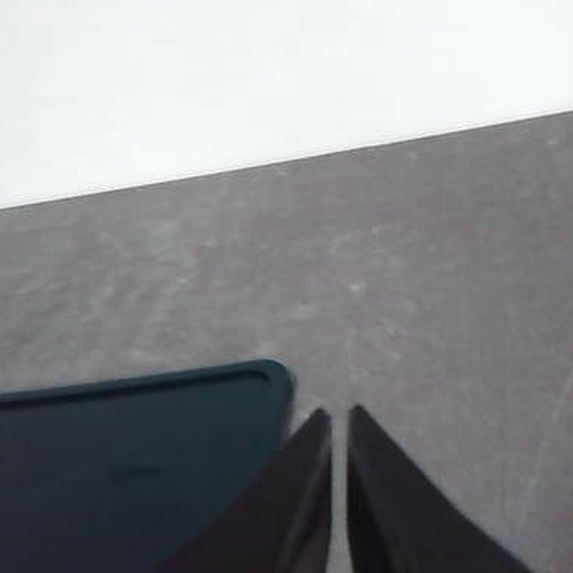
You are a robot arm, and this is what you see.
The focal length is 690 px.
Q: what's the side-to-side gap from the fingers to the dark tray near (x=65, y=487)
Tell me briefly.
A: 6.0 inches left.
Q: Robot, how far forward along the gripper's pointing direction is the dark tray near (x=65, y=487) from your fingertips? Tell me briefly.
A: 8.5 inches forward.
